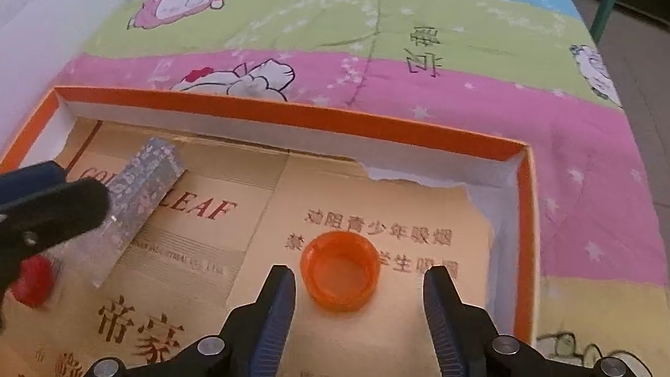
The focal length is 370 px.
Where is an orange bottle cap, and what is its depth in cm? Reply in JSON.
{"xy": [340, 262], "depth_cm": 14.3}
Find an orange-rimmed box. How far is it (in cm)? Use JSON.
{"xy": [393, 147], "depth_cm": 16.5}
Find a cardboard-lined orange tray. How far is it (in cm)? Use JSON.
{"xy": [274, 176], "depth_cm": 17.4}
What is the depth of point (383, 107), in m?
0.206
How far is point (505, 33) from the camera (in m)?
0.255
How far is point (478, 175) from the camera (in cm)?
16.0
